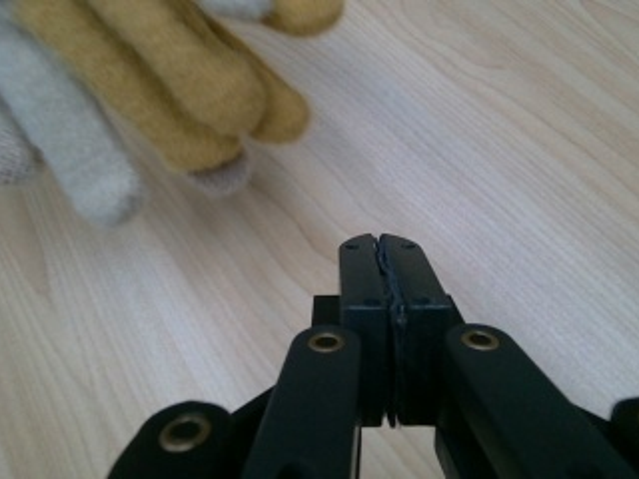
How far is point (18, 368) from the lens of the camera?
7.34 inches

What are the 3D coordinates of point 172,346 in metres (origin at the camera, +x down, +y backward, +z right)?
(0.044, -0.179, -0.060)

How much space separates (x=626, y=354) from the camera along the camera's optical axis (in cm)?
15.3

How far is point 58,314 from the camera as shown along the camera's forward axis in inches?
7.60

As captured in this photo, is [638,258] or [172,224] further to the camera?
[172,224]

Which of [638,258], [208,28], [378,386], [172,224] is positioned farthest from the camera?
[172,224]

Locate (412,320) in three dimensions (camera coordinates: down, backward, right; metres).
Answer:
(0.014, -0.075, 0.016)

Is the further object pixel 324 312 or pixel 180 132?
pixel 180 132

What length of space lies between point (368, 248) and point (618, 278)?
0.120 metres

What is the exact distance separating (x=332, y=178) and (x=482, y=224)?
6.8 centimetres

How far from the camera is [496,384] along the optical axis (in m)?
0.059

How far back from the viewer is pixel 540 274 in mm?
168

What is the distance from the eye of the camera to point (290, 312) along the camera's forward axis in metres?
0.177

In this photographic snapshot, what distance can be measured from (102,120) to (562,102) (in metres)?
0.191

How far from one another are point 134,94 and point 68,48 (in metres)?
0.019

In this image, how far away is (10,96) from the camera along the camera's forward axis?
132mm

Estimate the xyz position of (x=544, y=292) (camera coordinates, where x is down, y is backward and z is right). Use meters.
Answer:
(0.021, -0.165, 0.088)

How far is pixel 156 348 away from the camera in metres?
0.180

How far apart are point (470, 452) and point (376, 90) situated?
183 mm

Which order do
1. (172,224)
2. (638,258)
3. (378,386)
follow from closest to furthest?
(378,386)
(638,258)
(172,224)

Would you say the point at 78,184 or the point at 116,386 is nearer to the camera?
the point at 78,184

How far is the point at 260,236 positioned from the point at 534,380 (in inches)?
5.74

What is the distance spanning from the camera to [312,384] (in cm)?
6.1
